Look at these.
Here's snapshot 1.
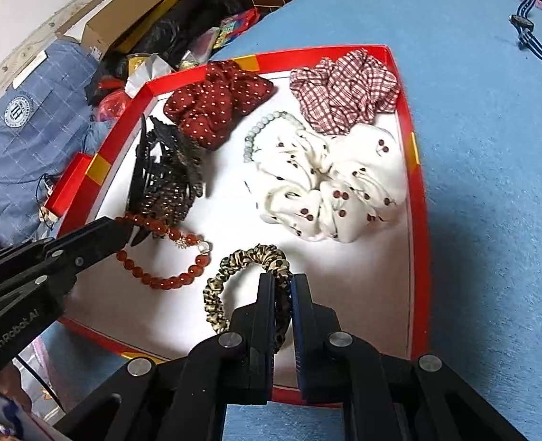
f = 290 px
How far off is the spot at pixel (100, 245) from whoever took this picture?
The camera is 5.8 inches from the spot at pixel (100, 245).
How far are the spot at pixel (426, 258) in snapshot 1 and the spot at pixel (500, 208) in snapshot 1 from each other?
My estimate is 3.2 inches.
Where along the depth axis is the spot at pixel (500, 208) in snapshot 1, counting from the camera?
5.7 inches or so.
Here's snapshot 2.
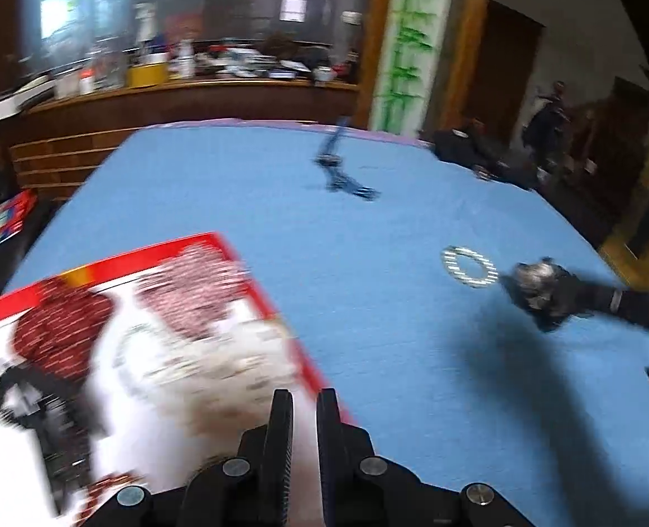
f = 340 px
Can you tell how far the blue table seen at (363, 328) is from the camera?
Roughly 11.1 inches.
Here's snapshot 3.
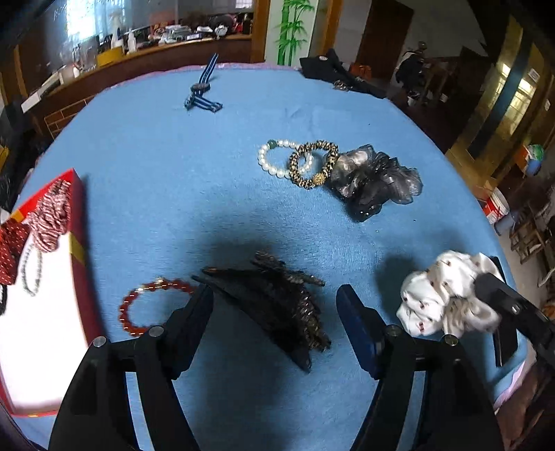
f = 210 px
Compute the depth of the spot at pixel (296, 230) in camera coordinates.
Estimated at 7.6 inches.
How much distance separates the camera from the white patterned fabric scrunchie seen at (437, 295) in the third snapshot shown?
Maybe 4.2 inches.
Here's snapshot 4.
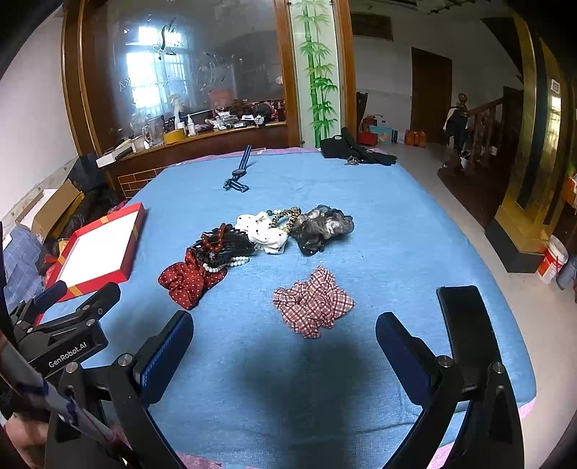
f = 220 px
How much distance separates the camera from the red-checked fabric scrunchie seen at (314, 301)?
The camera is 9.5 inches from the red-checked fabric scrunchie seen at (314, 301).
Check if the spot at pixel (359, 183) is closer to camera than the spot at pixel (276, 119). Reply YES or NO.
YES
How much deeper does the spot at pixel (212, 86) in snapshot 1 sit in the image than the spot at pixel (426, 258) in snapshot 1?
Close to 4.2 inches.
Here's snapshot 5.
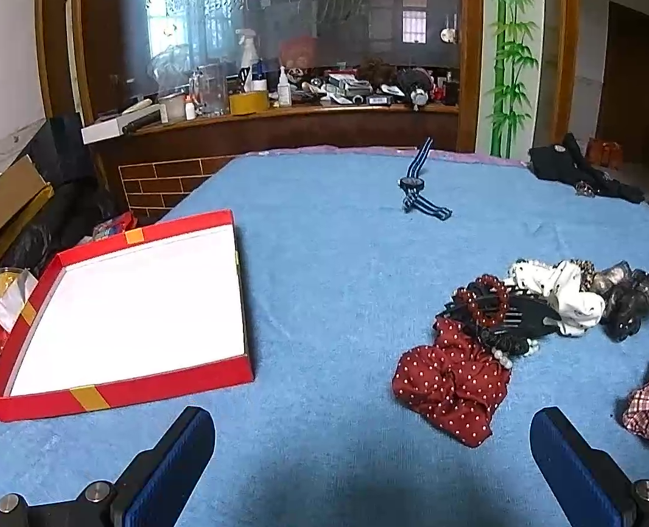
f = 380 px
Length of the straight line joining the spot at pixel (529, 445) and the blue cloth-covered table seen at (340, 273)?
My estimate is 9.7 inches.
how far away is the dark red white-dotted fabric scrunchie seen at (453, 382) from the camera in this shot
Around 8.7 inches.
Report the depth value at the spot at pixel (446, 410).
I'd say 8.3 inches.
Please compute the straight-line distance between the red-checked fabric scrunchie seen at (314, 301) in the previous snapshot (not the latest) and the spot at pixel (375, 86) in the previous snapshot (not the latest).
173.6 inches
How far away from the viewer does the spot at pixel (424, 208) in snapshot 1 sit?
Around 5.2 inches.
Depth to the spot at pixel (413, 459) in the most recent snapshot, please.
About 7.9 inches.
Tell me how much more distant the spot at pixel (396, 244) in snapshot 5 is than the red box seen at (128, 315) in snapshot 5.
The gap is 3.8 inches.
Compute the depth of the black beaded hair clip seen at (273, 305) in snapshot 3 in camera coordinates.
The depth is 5.7 inches.
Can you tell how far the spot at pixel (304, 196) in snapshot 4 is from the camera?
Maybe 19.3 inches.
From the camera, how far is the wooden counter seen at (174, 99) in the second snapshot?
The wooden counter seen at (174, 99) in the second snapshot sits about 28.8 inches away.
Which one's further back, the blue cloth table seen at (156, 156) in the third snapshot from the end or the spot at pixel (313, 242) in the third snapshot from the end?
Looks like the blue cloth table seen at (156, 156) in the third snapshot from the end.
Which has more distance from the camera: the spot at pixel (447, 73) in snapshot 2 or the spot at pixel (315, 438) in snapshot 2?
The spot at pixel (447, 73) in snapshot 2 is farther.
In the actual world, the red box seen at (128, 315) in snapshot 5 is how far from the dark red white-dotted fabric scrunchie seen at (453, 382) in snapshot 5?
roughly 11.9 inches
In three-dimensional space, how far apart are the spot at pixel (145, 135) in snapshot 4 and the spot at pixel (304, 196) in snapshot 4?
About 37.7 inches.
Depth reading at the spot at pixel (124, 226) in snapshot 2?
Estimated at 13.8 inches.
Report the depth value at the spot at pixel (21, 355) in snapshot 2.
I'd estimate 6.4 inches.
